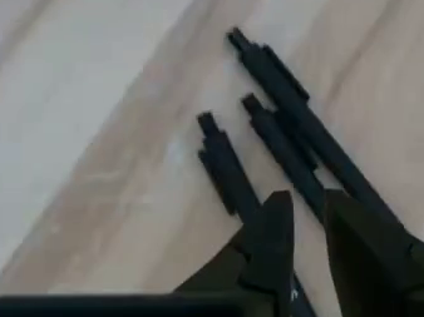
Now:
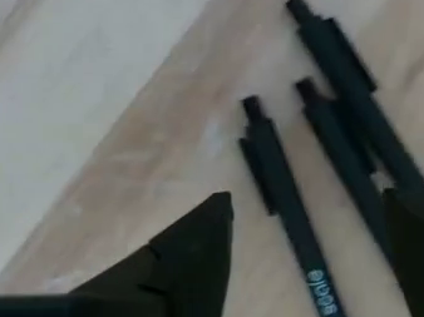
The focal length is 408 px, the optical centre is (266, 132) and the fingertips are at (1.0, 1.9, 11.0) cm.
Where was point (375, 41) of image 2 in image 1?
[304, 60]
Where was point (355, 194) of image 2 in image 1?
[302, 189]
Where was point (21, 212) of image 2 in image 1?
[2, 236]
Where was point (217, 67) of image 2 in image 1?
[174, 91]
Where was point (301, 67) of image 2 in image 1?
[245, 85]
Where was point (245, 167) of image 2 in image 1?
[205, 175]
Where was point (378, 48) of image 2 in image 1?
[307, 65]
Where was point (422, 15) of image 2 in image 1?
[339, 36]
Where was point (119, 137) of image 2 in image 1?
[92, 158]
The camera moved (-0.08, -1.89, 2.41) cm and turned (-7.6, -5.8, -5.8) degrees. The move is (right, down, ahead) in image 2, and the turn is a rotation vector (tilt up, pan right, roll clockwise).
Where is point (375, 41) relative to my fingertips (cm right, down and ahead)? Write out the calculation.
Same point in image 1: (304, 60)
Lens distortion: small
Without the rotation = (304, 60) rotated by (7.6, 5.8, 5.8) degrees = (358, 8)
Shift in y = 8 - 41 = -33 px
Pixels from centre = 8 - 132 = -124 px
Depth = (focal length * move down - pixels from centre * move ahead) / shift = (408 * (-1.89) - (-124) * 2.41) / (-33) = (-771.12 - (-298.84)) / (-33) = -472.28 / (-33) = 14.3 cm
Right of the camera = (x - centre x) * depth / focal length = (375 - 266) * 14.3 / 408 = 3.8 cm
Down from the camera = (y - centre y) * depth / focal length = (41 - 132) * 14.3 / 408 = -3.2 cm
Offset = (right, down, depth) - fingertips = (3.8, -3.2, 14.3) - (1.0, 1.9, 11.0) = (2.8, -5.1, 3.3) cm
If I closed now, would that point be between the fingertips? no
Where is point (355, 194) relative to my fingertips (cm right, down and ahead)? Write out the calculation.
Same point in image 1: (302, 189)
Lens distortion: small
Without the rotation = (302, 189) rotated by (7.6, 5.8, 5.8) degrees = (340, 140)
Shift in y = 140 - 194 = -54 px
Pixels from centre = 140 - 132 = 8 px
Depth = (focal length * move down - pixels from centre * move ahead) / shift = (408 * (-1.89) - 8 * 2.41) / (-54) = (-771.12 - 19.28) / (-54) = -790.4 / (-54) = 14.6 cm
Right of the camera = (x - centre x) * depth / focal length = (355 - 266) * 14.6 / 408 = 3.2 cm
Down from the camera = (y - centre y) * depth / focal length = (194 - 132) * 14.6 / 408 = 2.2 cm
Offset = (right, down, depth) - fingertips = (3.2, 2.2, 14.6) - (1.0, 1.9, 11.0) = (2.2, 0.3, 3.6) cm
If I closed now, would that point be between the fingertips? no
